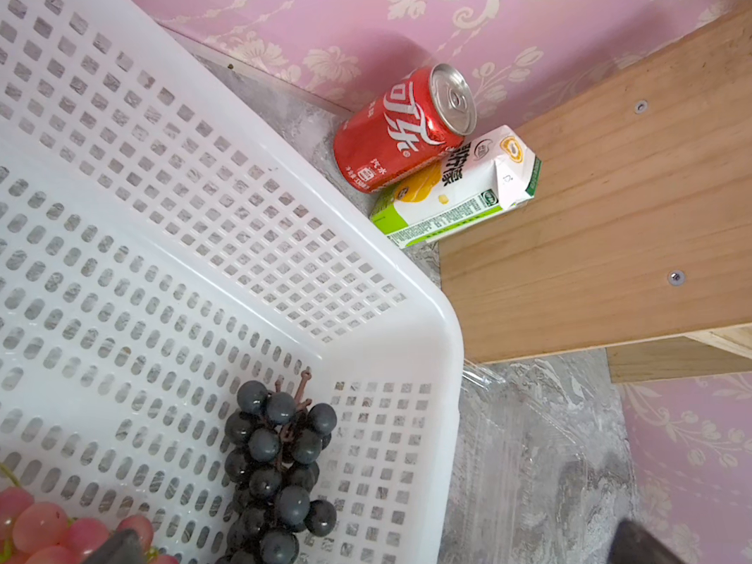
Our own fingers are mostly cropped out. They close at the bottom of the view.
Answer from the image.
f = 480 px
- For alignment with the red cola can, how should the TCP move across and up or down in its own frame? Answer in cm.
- 3.0cm right / 2.8cm up.
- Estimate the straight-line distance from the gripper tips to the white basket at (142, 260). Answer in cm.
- 24.5cm.
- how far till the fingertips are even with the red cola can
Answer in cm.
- 29.8cm.
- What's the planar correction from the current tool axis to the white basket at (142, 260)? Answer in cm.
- 14.2cm left / 3.2cm down.
